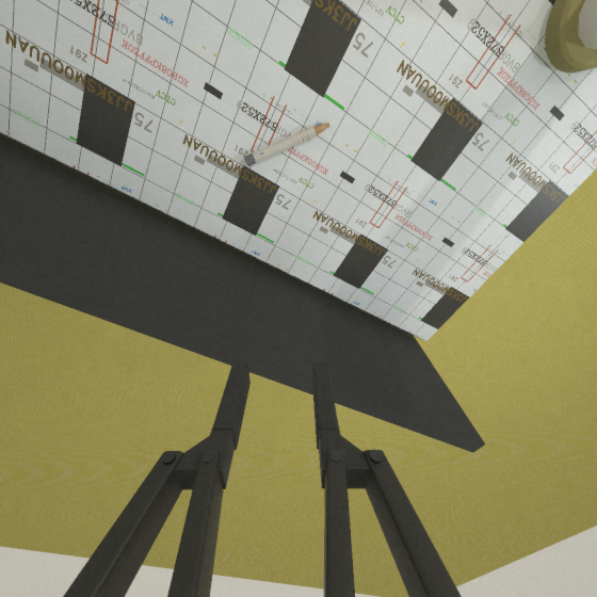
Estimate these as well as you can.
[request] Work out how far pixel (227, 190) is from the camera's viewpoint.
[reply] 0.338 meters
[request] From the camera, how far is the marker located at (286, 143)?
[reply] 0.306 meters
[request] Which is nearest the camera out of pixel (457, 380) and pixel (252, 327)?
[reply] Pixel (252, 327)
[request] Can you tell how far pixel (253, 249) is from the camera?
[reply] 0.378 meters
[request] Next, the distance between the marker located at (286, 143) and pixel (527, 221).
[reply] 0.344 meters
